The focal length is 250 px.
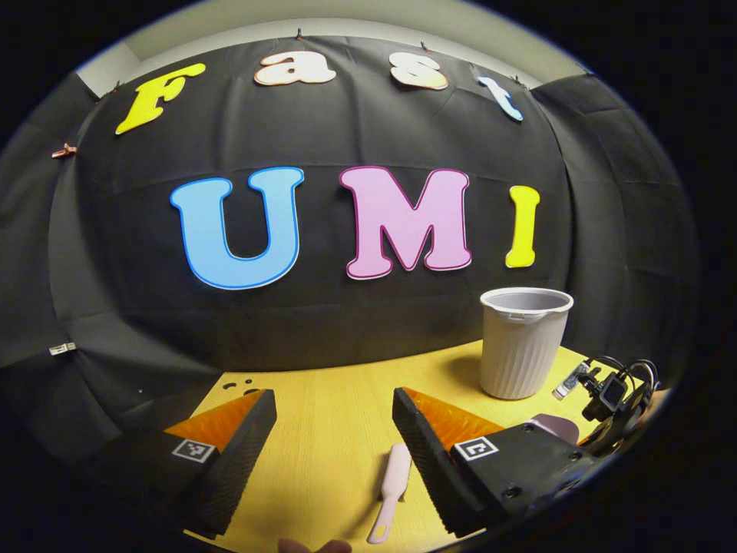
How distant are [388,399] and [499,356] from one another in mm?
291

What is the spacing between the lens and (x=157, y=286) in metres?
0.467

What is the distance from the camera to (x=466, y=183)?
62.4 cm

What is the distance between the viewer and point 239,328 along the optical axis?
1.866 ft

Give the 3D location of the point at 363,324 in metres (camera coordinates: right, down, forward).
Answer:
(-0.011, 0.148, 0.656)

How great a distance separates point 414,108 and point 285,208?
49.0cm

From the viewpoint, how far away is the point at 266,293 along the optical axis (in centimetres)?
56.7

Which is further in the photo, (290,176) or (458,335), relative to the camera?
(458,335)

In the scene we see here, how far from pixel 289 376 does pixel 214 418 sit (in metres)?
0.649

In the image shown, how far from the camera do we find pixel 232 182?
0.470m

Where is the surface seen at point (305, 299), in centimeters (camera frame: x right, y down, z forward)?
(-15.7, 6.7, 59.6)

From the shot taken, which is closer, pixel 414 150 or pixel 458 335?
pixel 414 150

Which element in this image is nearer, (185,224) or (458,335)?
(185,224)

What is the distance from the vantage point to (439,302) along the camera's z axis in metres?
0.695

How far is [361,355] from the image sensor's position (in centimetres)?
68.4

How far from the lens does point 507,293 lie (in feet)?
1.984

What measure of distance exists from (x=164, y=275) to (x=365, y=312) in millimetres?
552

